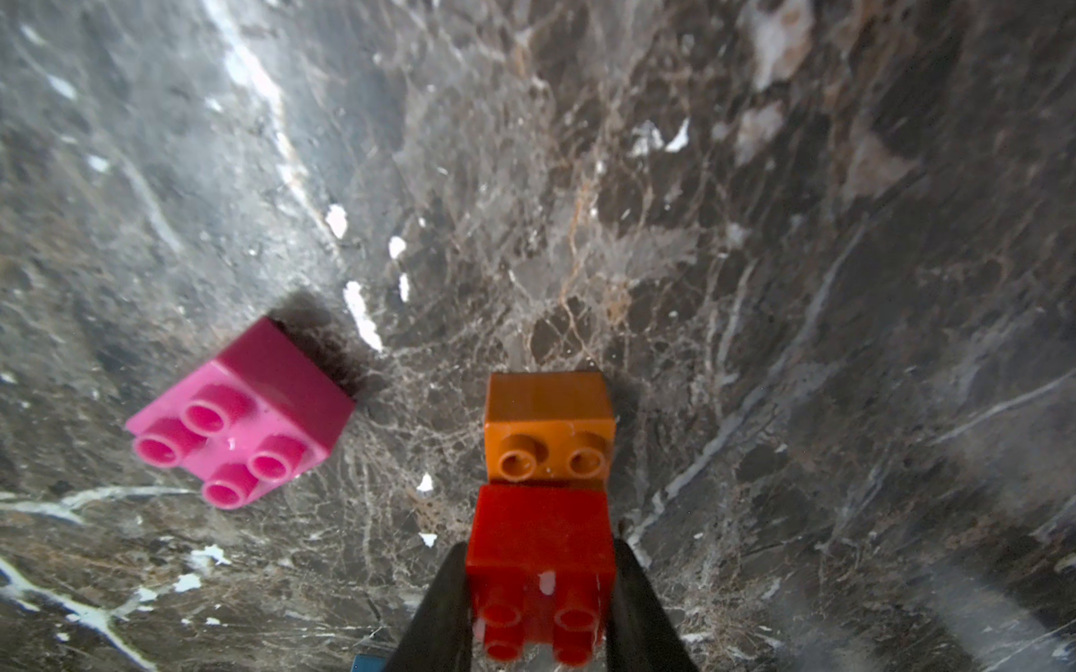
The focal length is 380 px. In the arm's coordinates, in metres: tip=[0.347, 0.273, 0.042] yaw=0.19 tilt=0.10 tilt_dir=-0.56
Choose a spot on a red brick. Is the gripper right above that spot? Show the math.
Red brick: pixel (542, 573)
Going straight down, the gripper lands at: (534, 560)
Error right in the image ≈ 0.000 m
Error up in the image ≈ 0.013 m, ignoring height (the point only appears below the landing spot because of the viewpoint)
Image right, in the arm's axes = (cos(yaw), sin(yaw)) = (cos(0.19), sin(0.19)) = (0.982, 0.189)
Image up, in the arm's axes = (-sin(yaw), cos(yaw)) = (-0.189, 0.982)
Move = error right × image right + error up × image up = 0.000 × (0.982, 0.189) + 0.013 × (-0.189, 0.982) = (-0.002, 0.013) m
Target = tip + move = (0.347, 0.273) + (-0.002, 0.013) = (0.345, 0.286) m
Length of the move = √((-0.002)² + 0.013²) = 0.013 m
Lined up (within 0.02 m)? 0.013 < 0.02, so yes
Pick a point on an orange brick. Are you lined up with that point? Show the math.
Orange brick: pixel (550, 418)
Going straight down, the gripper lands at: (534, 560)
Error right in the image ≈ 0.004 m
Error up in the image ≈ 0.033 m
Image right, in the arm's axes = (cos(yaw), sin(yaw)) = (cos(0.19), sin(0.19)) = (0.982, 0.189)
Image up, in the arm's axes = (-sin(yaw), cos(yaw)) = (-0.189, 0.982)
Move = error right × image right + error up × image up = 0.004 × (0.982, 0.189) + 0.033 × (-0.189, 0.982) = (-0.002, 0.033) m
Target = tip + move = (0.347, 0.273) + (-0.002, 0.033) = (0.345, 0.306) m
Length of the move = √((-0.002)² + 0.033²) = 0.033 m
Lined up (within 0.02 m)? 0.033 ≥ 0.02, so no
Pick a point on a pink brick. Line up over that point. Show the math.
Pink brick: pixel (245, 413)
Going straight down, the gripper lands at: (534, 560)
Error right in the image ≈ -0.064 m
Error up in the image ≈ 0.037 m
Image right, in the arm's axes = (cos(yaw), sin(yaw)) = (cos(0.19), sin(0.19)) = (0.982, 0.189)
Image up, in the arm's axes = (-sin(yaw), cos(yaw)) = (-0.189, 0.982)
Move = error right × image right + error up × image up = -0.064 × (0.982, 0.189) + 0.037 × (-0.189, 0.982) = (-0.070, 0.024) m
Target = tip + move = (0.347, 0.273) + (-0.070, 0.024) = (0.277, 0.297) m
Length of the move = √((-0.070)² + 0.024²) = 0.074 m
Lined up already (within 0.02 m)? 0.074 ≥ 0.02, so no
